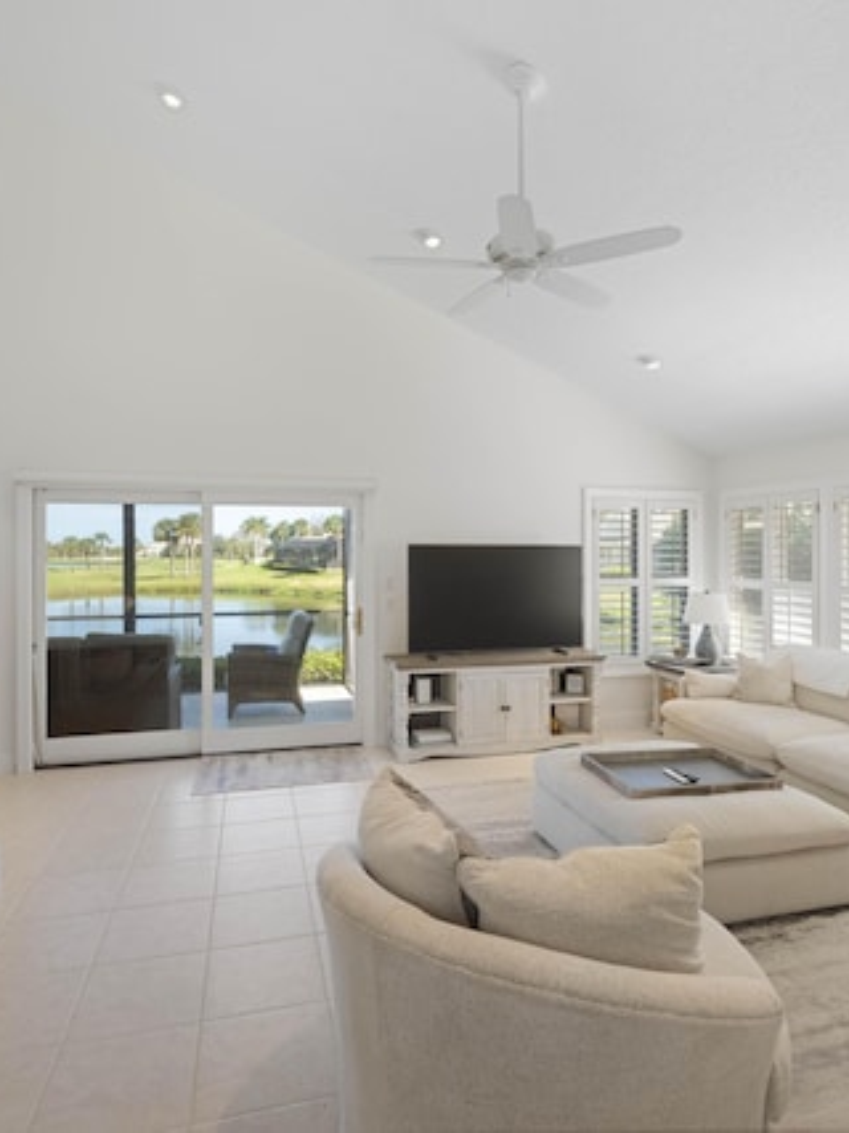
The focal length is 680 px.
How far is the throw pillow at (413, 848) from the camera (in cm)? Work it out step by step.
Edge pixels: (358, 818), (471, 916)
Physical size ≈ 34.0 cm
Size in the image = √((471 − 358)² + (916 − 818)²) = 150 px
Distance = focal length × physical size / size in the image = 680 × 34.0 / 150 = 154.1 cm
